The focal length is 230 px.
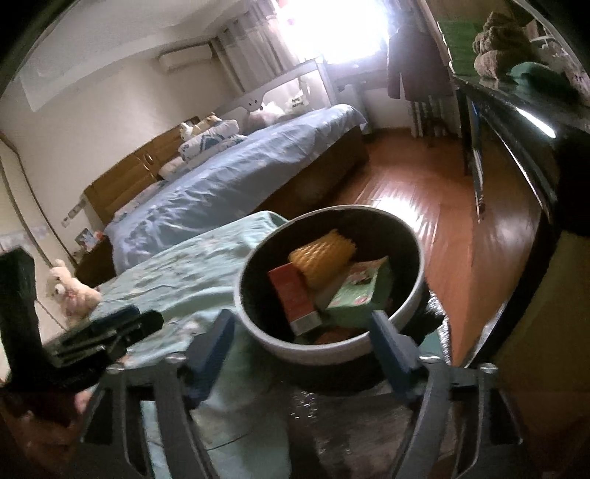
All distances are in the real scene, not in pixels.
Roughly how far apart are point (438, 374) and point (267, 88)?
2404mm

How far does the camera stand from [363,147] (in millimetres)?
1649

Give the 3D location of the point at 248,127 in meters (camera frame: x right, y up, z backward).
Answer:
(-0.554, 1.366, -2.158)

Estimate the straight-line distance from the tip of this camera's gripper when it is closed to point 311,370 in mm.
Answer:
81

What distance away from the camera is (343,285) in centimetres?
25.2

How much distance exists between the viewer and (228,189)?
0.817m

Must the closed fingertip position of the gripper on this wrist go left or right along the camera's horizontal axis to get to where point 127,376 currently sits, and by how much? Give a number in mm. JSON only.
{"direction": "left", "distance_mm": 67}

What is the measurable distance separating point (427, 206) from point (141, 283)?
125.6cm

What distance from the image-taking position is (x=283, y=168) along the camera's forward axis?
1.007 metres

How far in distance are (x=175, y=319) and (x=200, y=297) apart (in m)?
0.054

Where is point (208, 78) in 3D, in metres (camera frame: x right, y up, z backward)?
(-1.372, 2.618, -2.447)

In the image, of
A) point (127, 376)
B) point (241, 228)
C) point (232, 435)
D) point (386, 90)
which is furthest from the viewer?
point (386, 90)

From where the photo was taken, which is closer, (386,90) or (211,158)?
(211,158)

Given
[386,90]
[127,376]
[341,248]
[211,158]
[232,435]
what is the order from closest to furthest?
[127,376], [232,435], [341,248], [211,158], [386,90]

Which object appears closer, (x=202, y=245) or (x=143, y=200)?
(x=202, y=245)

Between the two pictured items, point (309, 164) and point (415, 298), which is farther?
point (309, 164)

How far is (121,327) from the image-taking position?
129 mm

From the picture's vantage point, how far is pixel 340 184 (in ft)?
5.149

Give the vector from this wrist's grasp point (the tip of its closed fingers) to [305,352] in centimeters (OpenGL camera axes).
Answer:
(0.3, -3.9, -3.2)

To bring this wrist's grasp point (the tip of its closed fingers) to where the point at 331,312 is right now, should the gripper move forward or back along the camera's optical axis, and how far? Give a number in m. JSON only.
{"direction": "forward", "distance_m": 0.098}

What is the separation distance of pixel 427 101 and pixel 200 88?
2.950 meters

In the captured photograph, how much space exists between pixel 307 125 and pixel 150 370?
1.372 meters

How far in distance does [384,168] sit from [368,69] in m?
1.319

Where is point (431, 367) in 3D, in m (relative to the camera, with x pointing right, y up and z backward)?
(0.048, -0.042, -0.065)

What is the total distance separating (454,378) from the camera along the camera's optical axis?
2.41 inches

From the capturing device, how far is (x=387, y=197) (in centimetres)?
124.5

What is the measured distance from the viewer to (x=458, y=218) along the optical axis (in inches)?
34.95
